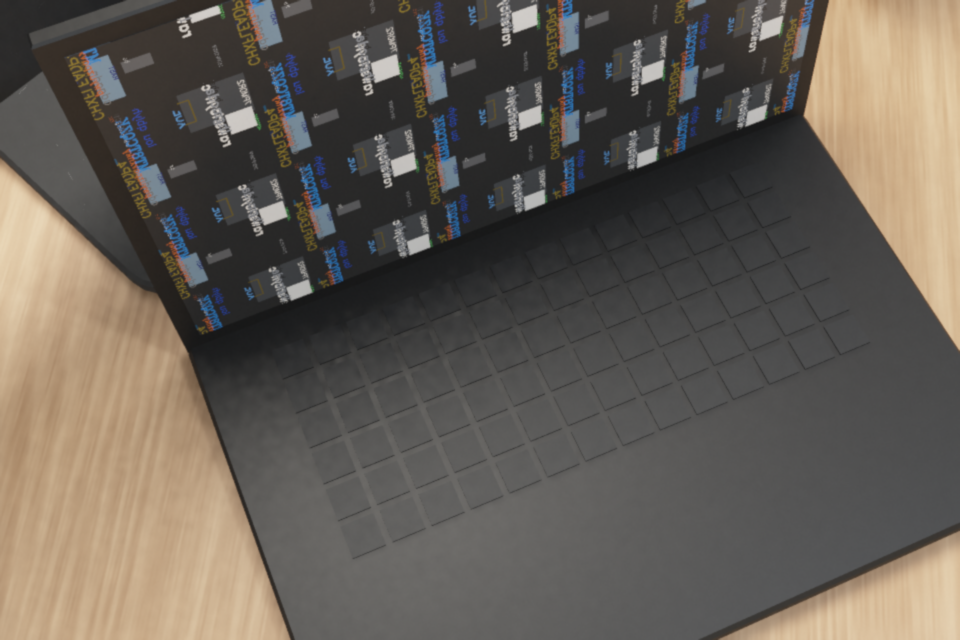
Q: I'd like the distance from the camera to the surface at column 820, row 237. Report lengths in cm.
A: 63.7
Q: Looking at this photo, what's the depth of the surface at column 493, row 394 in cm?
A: 60.3
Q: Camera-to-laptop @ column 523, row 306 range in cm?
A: 62.3
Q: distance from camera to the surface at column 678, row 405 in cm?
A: 59.8
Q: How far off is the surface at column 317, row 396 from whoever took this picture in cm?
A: 60.5
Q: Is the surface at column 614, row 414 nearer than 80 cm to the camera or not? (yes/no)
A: yes
